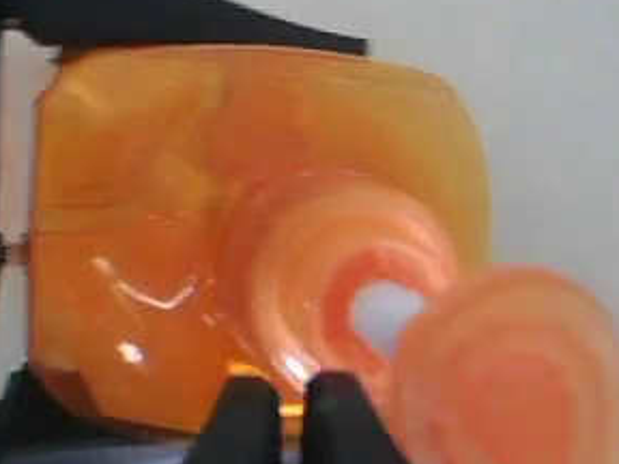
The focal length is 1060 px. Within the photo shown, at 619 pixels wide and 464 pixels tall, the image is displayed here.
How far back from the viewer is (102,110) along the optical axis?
0.187 m

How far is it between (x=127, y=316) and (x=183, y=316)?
1.0cm

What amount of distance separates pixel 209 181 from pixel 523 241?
0.669ft

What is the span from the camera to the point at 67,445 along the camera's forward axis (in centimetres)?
19.7

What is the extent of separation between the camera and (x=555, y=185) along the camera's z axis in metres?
0.372

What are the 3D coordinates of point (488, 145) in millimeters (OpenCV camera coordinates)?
(65, -32, 383)

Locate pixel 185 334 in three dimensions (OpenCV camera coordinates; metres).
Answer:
(-0.022, 0.018, 0.185)

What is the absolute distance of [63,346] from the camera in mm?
189

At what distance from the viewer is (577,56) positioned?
1.292 feet

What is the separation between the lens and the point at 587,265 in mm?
359

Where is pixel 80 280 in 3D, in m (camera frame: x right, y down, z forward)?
(-0.040, 0.008, 0.186)

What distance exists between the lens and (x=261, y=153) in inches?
7.15

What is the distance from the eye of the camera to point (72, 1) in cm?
19.9

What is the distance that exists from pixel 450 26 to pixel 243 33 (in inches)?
8.84

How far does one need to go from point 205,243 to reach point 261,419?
82 millimetres

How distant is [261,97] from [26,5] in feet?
0.171

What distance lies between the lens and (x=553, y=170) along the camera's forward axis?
0.375 metres
